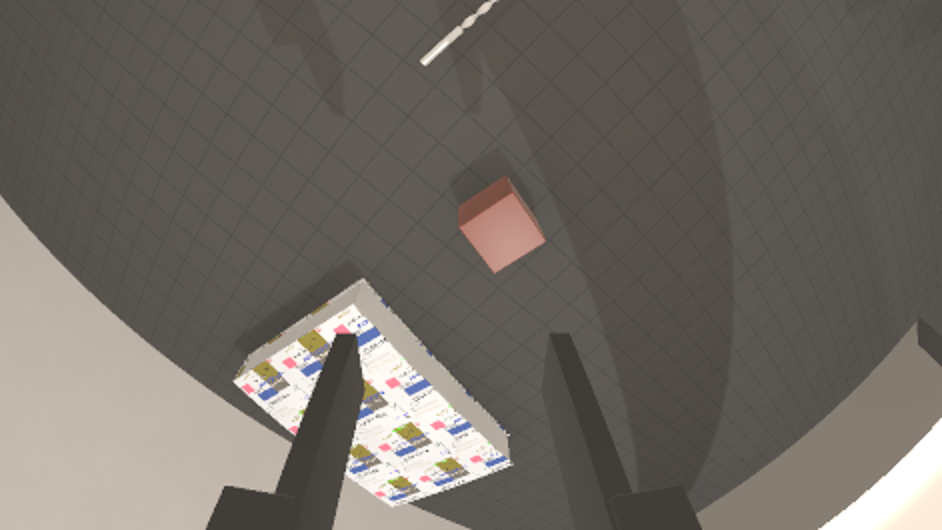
Give me the fingertip distance to the point at column 109, row 79. (Unit: cm) Tell me briefly.

30.2 cm, roughly.

What horizontal-and-vertical displacement aligns the gripper with the cube? (Unit: cm) Tell me briefly.

Adjust 2.5 cm right and 1.2 cm up.

Move the end effector until it points at the drill bit — how far in each direction, sideways and vertical? (Unit: cm) Tell me briefly.

Move 0.5 cm right and 11.6 cm up.

The book: offset from the fingertips, in the hand frame? (Unit: cm) Reply in plain English.

3.7 cm left, 12.6 cm down and 11.1 cm forward in the hand's frame.

Forward gap along the gripper's pointing direction between gripper tips and the cube? (Unit: cm) Tell me briefly.

Roughly 10.2 cm ahead of the tips.

Right or left: which way to slide the gripper toward the point at column 713, row 73? Tell me briefly.

right

Before approaching the point at column 459, row 49, how far must I move horizontally and vertically to be lined up? (Unit: cm) Tell me briefly.

Go 0.4 cm right and 10.5 cm up.

